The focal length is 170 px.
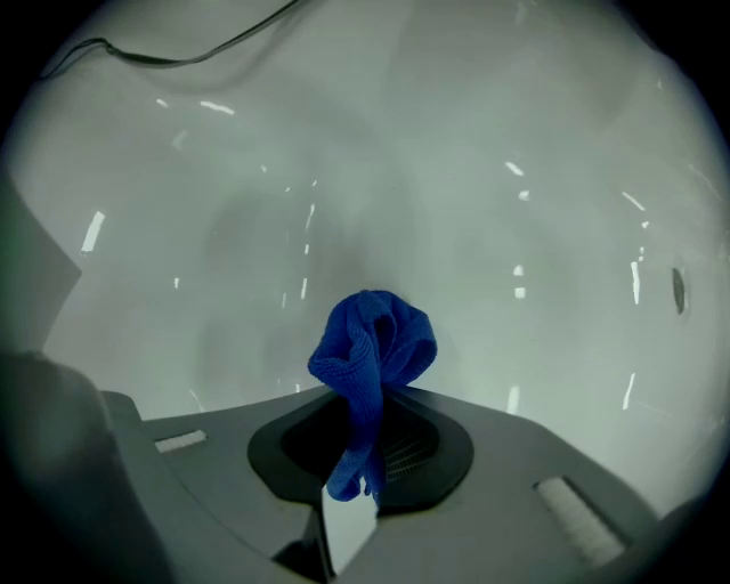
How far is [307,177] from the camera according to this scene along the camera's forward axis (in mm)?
140

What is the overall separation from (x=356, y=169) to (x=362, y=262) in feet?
0.29

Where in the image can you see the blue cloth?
(372, 347)

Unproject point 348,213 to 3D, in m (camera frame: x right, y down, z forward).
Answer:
(-0.014, -0.069, 0.139)

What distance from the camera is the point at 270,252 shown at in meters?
0.14

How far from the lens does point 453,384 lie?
111 mm

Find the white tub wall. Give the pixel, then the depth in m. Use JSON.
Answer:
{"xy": [456, 194], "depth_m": 0.125}

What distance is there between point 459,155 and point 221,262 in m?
0.25

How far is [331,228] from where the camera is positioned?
5.53 inches

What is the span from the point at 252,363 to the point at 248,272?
8.5cm

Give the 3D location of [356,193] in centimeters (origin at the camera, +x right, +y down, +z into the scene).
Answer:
(-0.7, -8.9, 13.8)

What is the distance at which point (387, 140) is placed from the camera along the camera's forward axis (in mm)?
131

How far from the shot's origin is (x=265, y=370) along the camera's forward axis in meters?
0.14

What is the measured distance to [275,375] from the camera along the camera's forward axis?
135 millimetres

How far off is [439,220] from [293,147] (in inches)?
6.29

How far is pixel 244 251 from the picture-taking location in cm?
14.2
